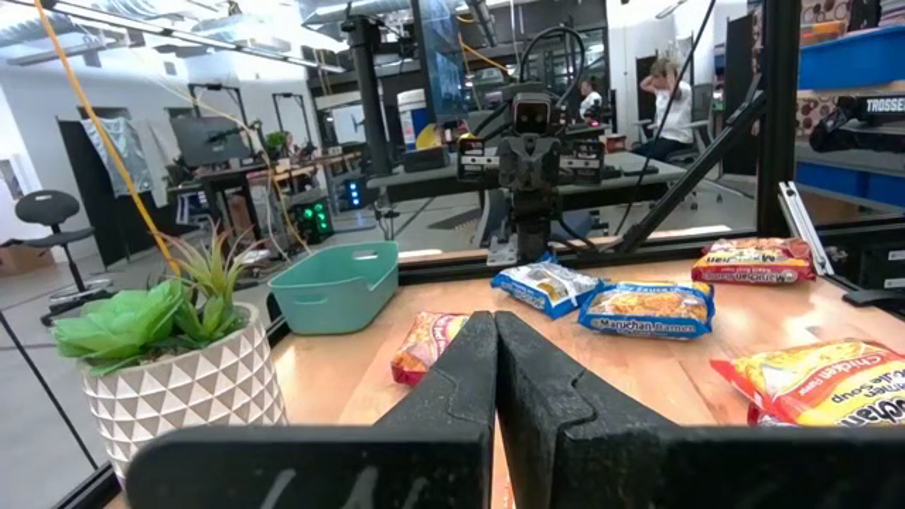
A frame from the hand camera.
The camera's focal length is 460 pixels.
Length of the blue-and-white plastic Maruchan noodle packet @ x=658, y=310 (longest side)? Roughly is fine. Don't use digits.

five inches

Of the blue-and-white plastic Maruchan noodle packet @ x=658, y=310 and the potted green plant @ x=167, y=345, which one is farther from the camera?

the blue-and-white plastic Maruchan noodle packet

